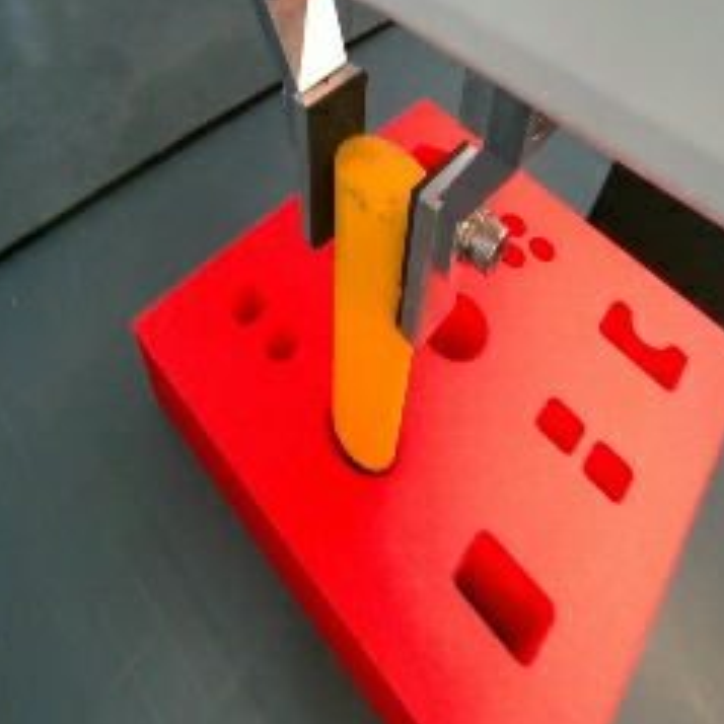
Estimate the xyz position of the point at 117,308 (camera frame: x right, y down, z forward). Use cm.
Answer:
(-15.2, -2.5, 28.8)

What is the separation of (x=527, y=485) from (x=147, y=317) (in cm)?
18.6

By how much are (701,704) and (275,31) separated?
273 mm

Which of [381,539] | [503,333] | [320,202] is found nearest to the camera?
[320,202]

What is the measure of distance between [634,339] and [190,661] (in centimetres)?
25.2

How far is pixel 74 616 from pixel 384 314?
180mm

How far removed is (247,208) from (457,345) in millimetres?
168

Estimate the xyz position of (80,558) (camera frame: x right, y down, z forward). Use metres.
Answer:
(-0.135, 0.071, 0.221)

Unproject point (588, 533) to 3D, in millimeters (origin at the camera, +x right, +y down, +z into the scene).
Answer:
(95, 54, 201)

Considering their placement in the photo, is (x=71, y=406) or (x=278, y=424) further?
(x=71, y=406)

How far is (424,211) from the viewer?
11.0cm

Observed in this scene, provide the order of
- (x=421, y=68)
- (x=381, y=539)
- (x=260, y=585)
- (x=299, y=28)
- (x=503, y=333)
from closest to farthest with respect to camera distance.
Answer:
(x=299, y=28) → (x=381, y=539) → (x=260, y=585) → (x=503, y=333) → (x=421, y=68)

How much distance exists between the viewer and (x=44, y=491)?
9.18 inches

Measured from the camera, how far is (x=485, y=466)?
8.29 inches

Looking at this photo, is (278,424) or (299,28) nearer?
(299,28)

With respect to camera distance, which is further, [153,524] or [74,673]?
[153,524]

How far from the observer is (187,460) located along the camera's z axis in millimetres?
249

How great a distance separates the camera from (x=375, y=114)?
406mm

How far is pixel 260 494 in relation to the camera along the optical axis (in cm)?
19.4

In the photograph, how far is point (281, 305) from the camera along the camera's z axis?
0.786ft

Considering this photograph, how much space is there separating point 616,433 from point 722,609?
0.094m

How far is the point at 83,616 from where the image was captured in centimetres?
21.0

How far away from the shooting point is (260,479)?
19.7cm
